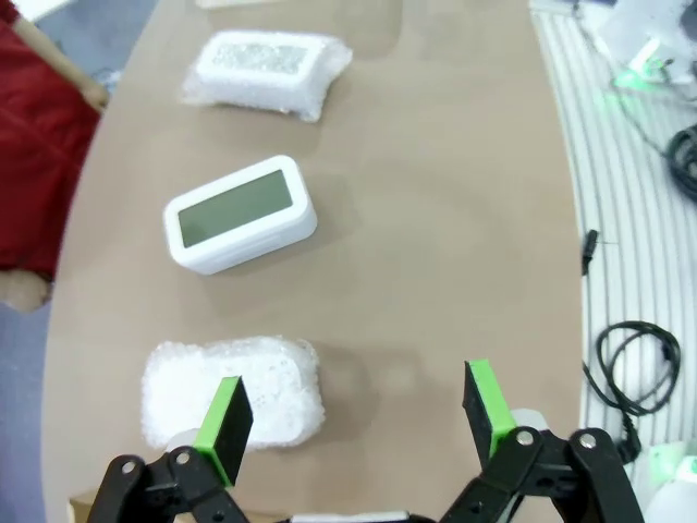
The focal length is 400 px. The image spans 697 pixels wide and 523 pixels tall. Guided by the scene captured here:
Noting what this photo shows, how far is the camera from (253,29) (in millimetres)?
460

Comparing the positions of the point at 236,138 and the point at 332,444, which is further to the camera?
the point at 236,138

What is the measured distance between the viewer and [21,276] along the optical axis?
0.51 m

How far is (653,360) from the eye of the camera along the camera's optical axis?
0.43 metres

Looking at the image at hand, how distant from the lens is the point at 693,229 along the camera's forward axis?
46.6 cm

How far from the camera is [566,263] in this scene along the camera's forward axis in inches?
13.75

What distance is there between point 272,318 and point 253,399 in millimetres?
90

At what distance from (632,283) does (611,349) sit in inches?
3.97

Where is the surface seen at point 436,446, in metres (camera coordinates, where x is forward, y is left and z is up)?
(0.321, -0.075, -0.157)

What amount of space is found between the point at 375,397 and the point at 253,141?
295 millimetres

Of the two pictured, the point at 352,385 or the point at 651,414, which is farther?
the point at 651,414

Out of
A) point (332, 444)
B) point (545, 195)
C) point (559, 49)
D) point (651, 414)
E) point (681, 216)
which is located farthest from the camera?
point (559, 49)

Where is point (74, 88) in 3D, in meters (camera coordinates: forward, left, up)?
(0.536, 0.500, 0.323)

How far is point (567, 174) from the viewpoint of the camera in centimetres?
37.1

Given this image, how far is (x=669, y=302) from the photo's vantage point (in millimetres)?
446

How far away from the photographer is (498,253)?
1.175 feet

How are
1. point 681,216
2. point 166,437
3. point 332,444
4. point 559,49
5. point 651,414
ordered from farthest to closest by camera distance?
point 559,49 > point 681,216 > point 651,414 > point 332,444 > point 166,437

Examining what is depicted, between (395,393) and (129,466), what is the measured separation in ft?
0.90

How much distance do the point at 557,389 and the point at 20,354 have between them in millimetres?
2079

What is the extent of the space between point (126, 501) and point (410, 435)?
0.29 metres

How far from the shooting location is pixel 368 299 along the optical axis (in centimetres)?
35.9

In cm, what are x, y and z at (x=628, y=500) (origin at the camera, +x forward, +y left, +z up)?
(6.2, -6.3, -5.3)

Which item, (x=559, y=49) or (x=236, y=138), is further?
(x=559, y=49)
